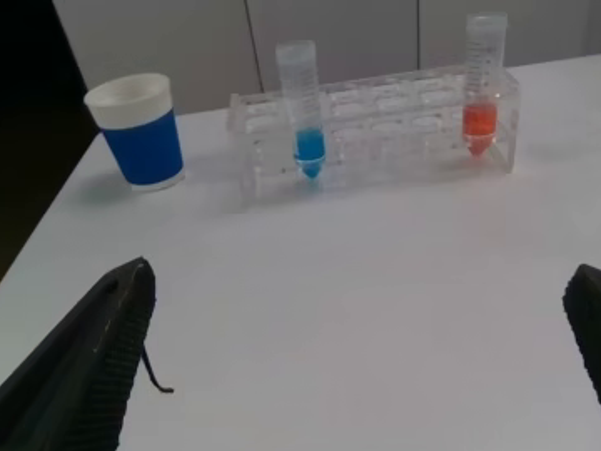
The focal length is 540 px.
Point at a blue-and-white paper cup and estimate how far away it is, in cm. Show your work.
Position in the image: (131, 106)
Edges: (125, 78), (144, 190)
Size in pixels = sqrt((144 - 125)**2 + (190 - 78)**2) = 114 px
Physical size ~ 10.5 cm
Distance = focal length * physical size / size in pixels = 540 * 10.5 / 114 = 49.7 cm
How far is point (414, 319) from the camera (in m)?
0.347
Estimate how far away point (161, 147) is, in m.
0.500
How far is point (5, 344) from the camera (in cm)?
38.3
